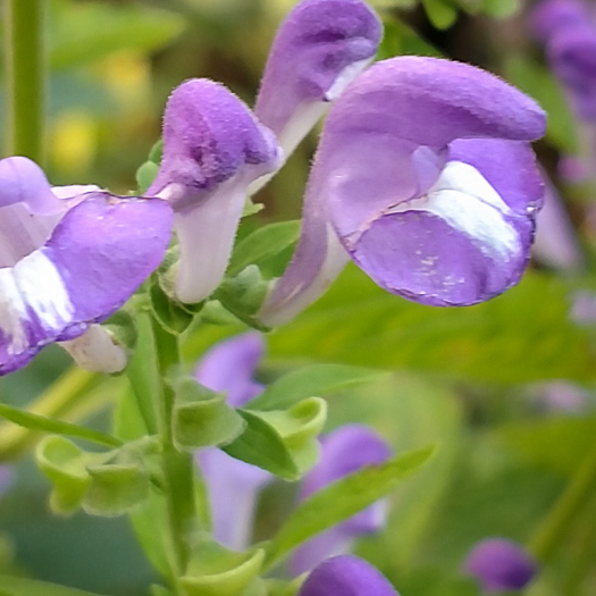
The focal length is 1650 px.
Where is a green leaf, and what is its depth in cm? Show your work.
Location: (342, 502)
Opposite edges: (266, 550), (433, 447)
Apparent size = √((433 - 266)² + (550 - 447)²) = 196 px
True size ≈ 1.1 cm
Depth = focal length × true size / apparent size = 1650 × 1.1 / 196 = 9.3 cm
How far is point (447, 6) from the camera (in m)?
0.093
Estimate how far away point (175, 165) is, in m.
0.079
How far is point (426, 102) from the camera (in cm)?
8.1
